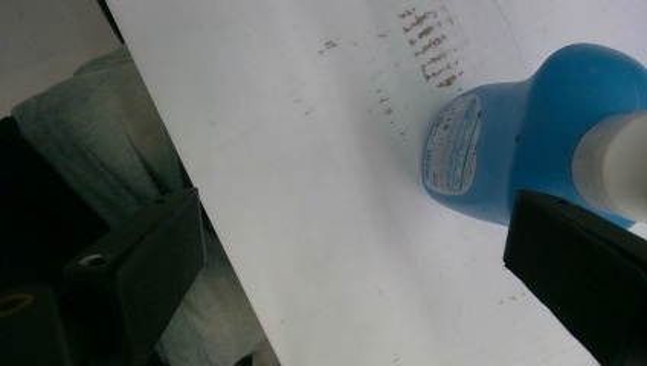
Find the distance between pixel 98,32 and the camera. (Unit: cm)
93.7 centimeters
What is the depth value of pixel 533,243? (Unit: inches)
3.4 inches
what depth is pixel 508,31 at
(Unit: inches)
10.6 inches
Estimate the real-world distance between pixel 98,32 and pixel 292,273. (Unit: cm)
101.9 centimeters
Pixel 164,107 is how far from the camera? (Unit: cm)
29.7 centimeters
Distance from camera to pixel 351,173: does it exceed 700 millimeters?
No
